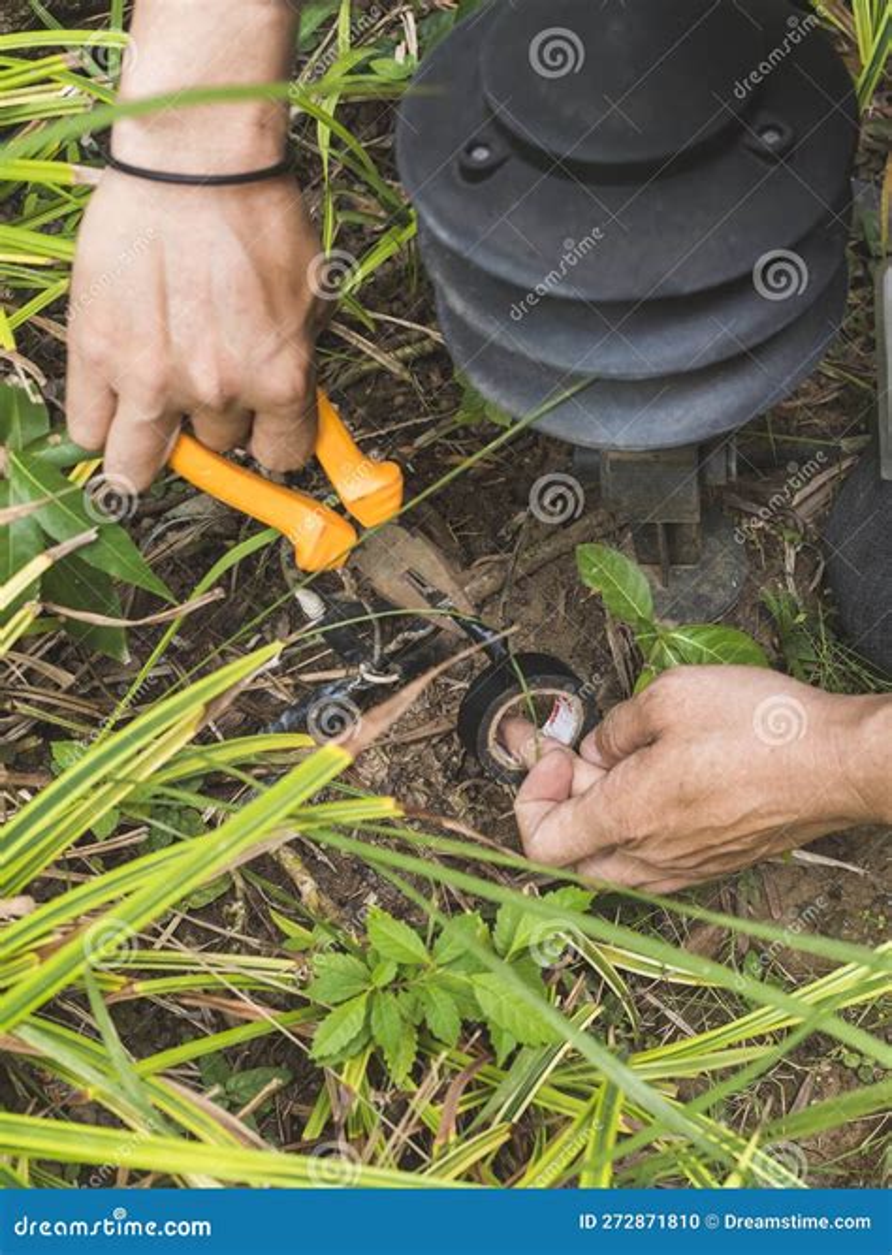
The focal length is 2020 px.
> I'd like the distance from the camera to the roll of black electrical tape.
81.3 cm.
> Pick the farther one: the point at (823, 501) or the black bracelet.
The point at (823, 501).
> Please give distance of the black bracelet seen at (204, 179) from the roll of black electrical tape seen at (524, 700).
26.3 cm.
